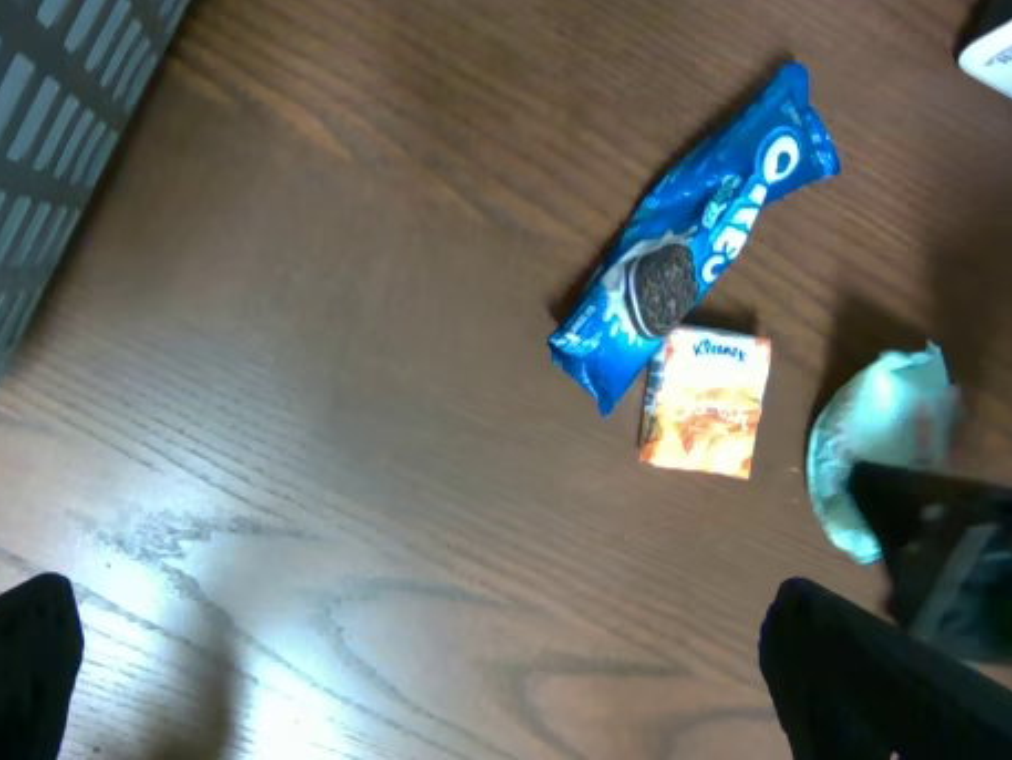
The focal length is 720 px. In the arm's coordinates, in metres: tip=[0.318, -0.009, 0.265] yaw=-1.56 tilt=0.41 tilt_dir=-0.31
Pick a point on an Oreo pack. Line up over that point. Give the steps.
Oreo pack: at (769, 153)
Going straight down, the gripper lands at: (340, 394)
Gap right in the picture ≈ 0.200 m
Gap up in the picture ≈ 0.118 m
Picture right, in the arm's axes = (cos(yaw), sin(yaw)) = (cos(-1.56), sin(-1.56)) = (0.011, -1.000)
Picture up, in the arm's axes = (-sin(yaw), cos(yaw)) = (1.000, 0.011)
Move = gap right × picture right + gap up × picture up = 0.200 × (0.011, -1.000) + 0.118 × (1.000, 0.011) = (0.120, -0.199) m
Goal = tip + move = (0.318, -0.009) + (0.120, -0.199) = (0.438, -0.208) m
Length of the move = √(0.120² + (-0.199)²) = 0.232 m
Lined up before the move (within 0.02 m)? 0.232 ≥ 0.02, so no
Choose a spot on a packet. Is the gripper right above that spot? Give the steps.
Packet: at (709, 371)
Going straight down, the gripper lands at: (340, 394)
Gap right in the picture ≈ 0.182 m
Gap up in the picture ≈ 0.014 m
Picture right, in the arm's axes = (cos(yaw), sin(yaw)) = (cos(-1.56), sin(-1.56)) = (0.011, -1.000)
Picture up, in the arm's axes = (-sin(yaw), cos(yaw)) = (1.000, 0.011)
Move = gap right × picture right + gap up × picture up = 0.182 × (0.011, -1.000) + 0.014 × (1.000, 0.011) = (0.016, -0.182) m
Goal = tip + move = (0.318, -0.009) + (0.016, -0.182) = (0.334, -0.191) m
Length of the move = √(0.016² + (-0.182)²) = 0.183 m
Lined up (within 0.02 m)? 0.183 ≥ 0.02, so no
